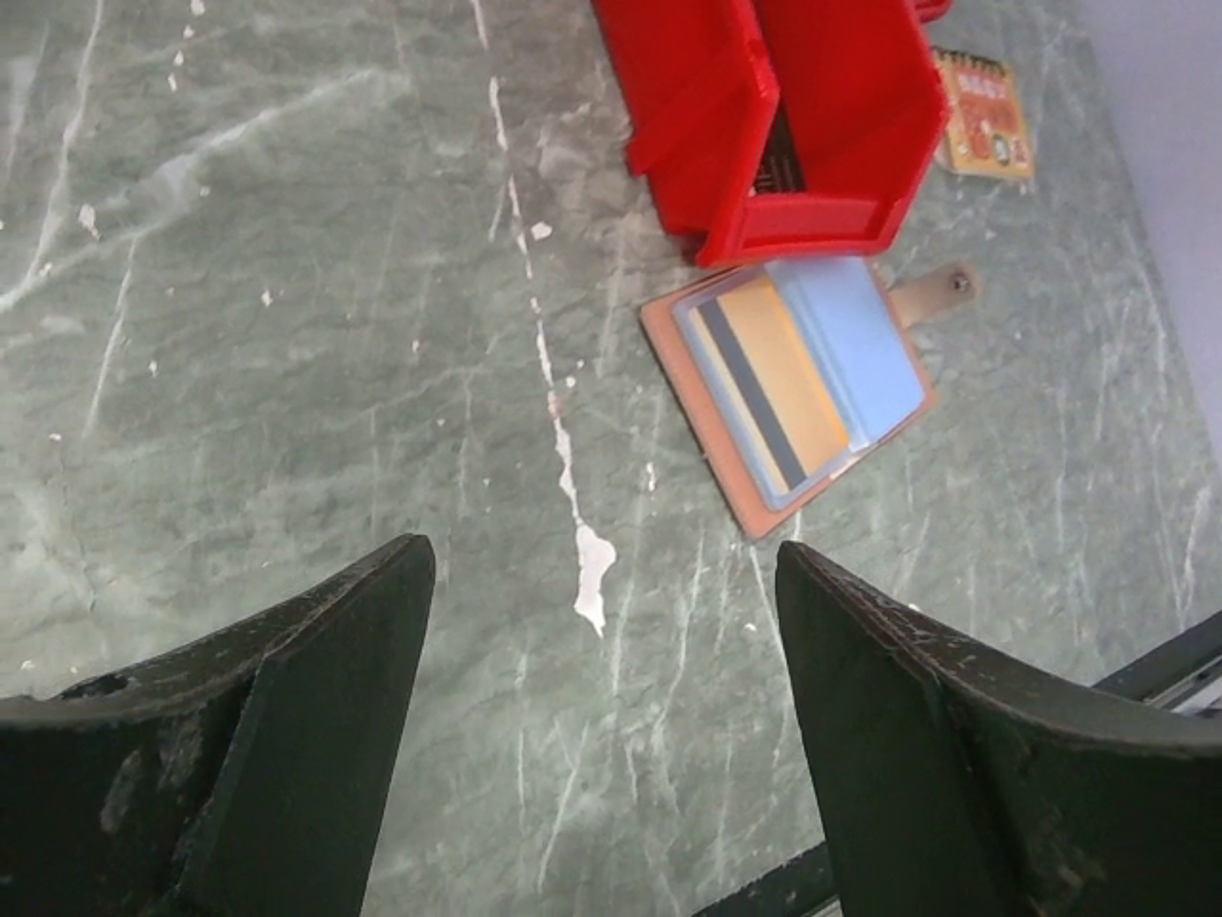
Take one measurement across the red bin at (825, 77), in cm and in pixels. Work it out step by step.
True span ≈ 12.8 cm
Opposite edges: (634, 133), (938, 133)
Span in the image = 938 - 634 = 304 px
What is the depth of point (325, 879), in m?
0.10
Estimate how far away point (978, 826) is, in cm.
6.9
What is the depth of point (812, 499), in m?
0.33
